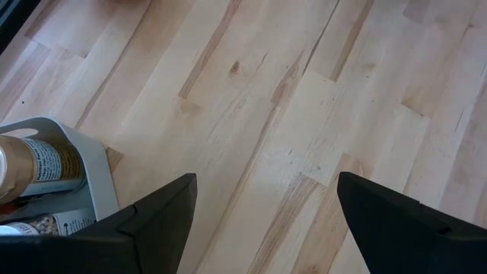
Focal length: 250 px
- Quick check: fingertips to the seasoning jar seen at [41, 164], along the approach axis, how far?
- approximately 9.9 cm
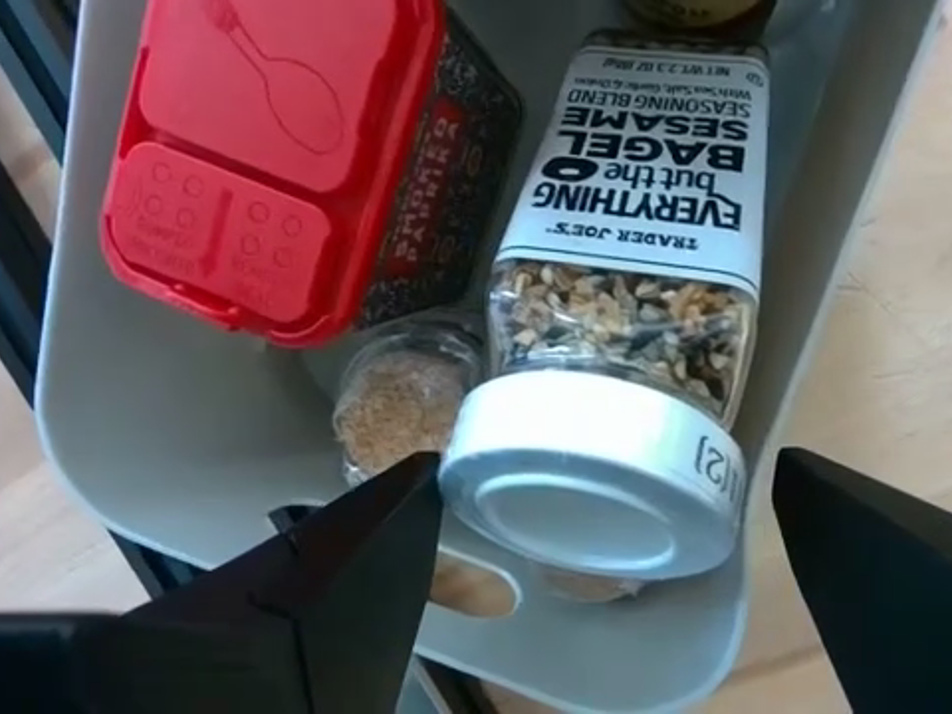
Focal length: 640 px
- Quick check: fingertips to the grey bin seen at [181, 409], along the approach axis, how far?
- approximately 3.7 cm
